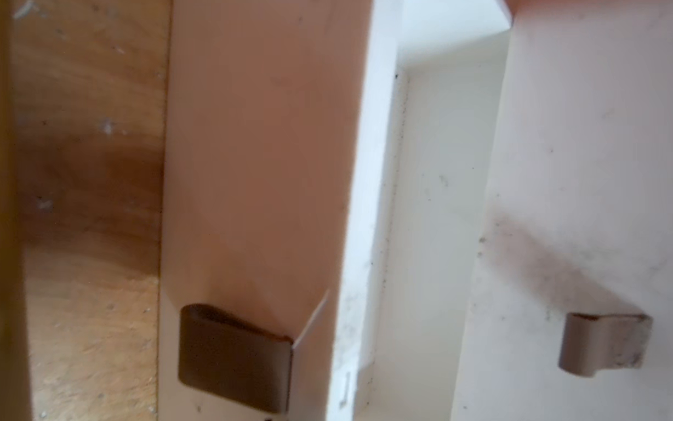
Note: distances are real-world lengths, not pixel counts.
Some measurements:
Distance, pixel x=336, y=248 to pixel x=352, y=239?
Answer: Around 0.4 centimetres
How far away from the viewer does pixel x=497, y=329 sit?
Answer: Around 19.4 centimetres
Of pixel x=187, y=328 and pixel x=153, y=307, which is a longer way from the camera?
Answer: Pixel x=153, y=307
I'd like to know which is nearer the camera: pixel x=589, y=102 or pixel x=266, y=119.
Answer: Pixel x=266, y=119
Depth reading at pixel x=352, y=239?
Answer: Around 8.6 centimetres
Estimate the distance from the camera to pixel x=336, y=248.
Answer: Around 8.6 centimetres
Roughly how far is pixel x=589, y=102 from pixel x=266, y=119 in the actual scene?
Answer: Around 14.4 centimetres
